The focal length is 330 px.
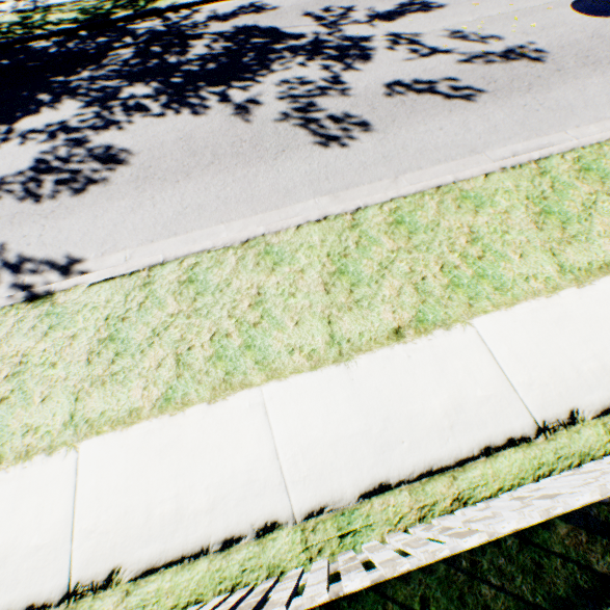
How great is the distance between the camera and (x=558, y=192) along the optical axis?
435 centimetres

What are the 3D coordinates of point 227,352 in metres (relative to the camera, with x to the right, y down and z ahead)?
(-0.82, 0.50, 3.43)

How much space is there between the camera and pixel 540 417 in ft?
9.61

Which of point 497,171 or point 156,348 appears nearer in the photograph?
point 156,348

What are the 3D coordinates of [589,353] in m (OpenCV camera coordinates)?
(2.70, 0.47, 3.21)

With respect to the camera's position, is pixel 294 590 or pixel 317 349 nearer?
pixel 294 590

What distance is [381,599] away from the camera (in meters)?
2.41

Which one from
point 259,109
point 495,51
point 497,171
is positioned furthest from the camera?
point 495,51

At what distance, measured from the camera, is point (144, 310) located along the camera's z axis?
3.79 meters

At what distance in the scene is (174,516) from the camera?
8.79ft

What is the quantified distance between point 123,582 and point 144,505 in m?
0.51

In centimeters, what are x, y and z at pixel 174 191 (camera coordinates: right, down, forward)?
(-200, -171, 504)

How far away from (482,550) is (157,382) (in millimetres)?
3144

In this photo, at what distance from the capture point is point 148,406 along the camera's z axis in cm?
318

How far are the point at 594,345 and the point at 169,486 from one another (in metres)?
4.14

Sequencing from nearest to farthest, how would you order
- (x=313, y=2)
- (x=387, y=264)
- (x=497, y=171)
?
1. (x=387, y=264)
2. (x=497, y=171)
3. (x=313, y=2)

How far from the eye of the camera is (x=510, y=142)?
202 inches

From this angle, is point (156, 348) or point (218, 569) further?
point (156, 348)

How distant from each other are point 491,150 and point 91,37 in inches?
391

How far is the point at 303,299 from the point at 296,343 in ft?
1.78

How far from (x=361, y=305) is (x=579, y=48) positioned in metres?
7.16

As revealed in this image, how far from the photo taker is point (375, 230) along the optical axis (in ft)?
13.8

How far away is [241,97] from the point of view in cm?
636
